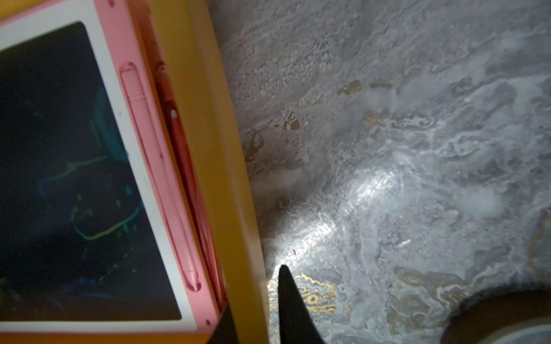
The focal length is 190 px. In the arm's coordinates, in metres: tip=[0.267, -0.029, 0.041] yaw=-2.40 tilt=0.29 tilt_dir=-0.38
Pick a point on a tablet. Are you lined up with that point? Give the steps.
Tablet: pixel (102, 268)
Spot straight below the gripper: (276, 241)
Gap right in the picture ≈ -0.104 m
Gap up in the picture ≈ -0.011 m
Picture right, in the arm's axes = (cos(yaw), sin(yaw)) = (cos(-2.40), sin(-2.40)) = (-0.737, -0.675)
Picture up, in the arm's axes = (-sin(yaw), cos(yaw)) = (0.675, -0.737)
Move = gap right · picture right + gap up · picture up = -0.104 · (-0.737, -0.675) + (-0.011) · (0.675, -0.737) = (0.069, 0.078) m
New position = tip + move = (0.267, -0.029) + (0.069, 0.078) = (0.336, 0.049) m
Length of the move = √(0.069² + 0.078²) = 0.104 m
Lined up (within 0.02 m)? 0.104 ≥ 0.02, so no
